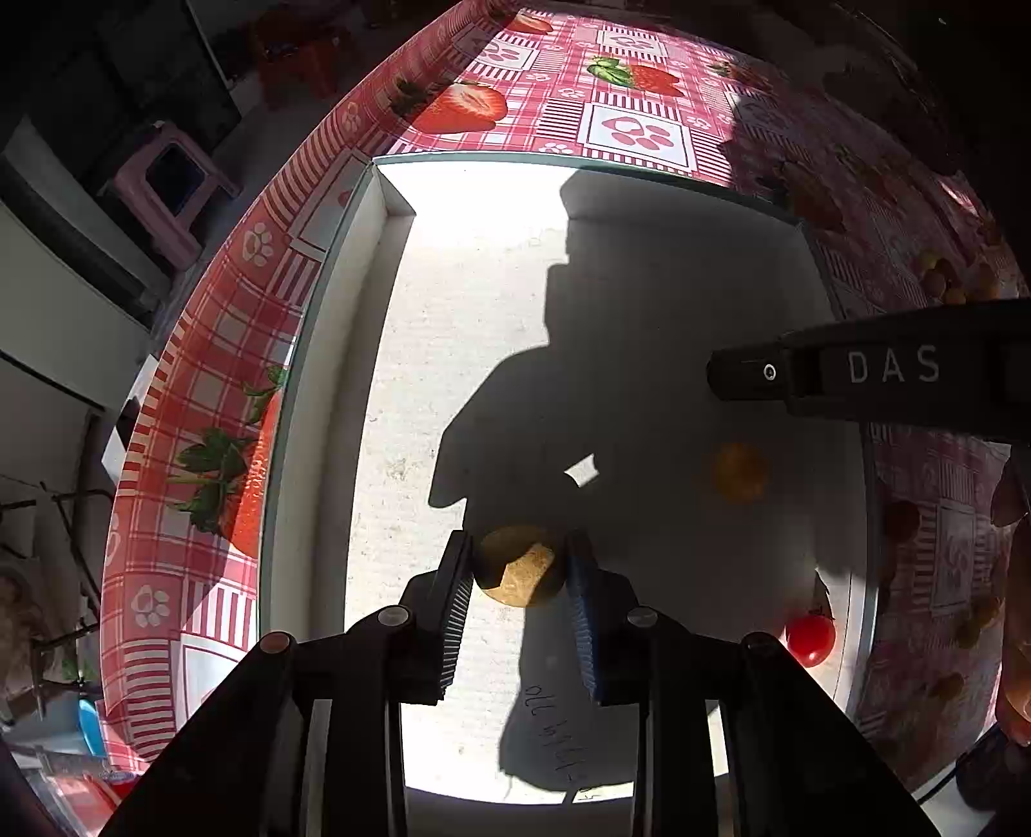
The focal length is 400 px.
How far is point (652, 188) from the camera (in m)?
0.144
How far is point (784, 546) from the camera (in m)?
0.129
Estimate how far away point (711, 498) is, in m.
0.134
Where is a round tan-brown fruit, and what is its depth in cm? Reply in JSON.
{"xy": [517, 568], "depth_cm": 10.9}
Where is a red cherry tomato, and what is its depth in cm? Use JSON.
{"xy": [810, 635], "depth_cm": 10.9}
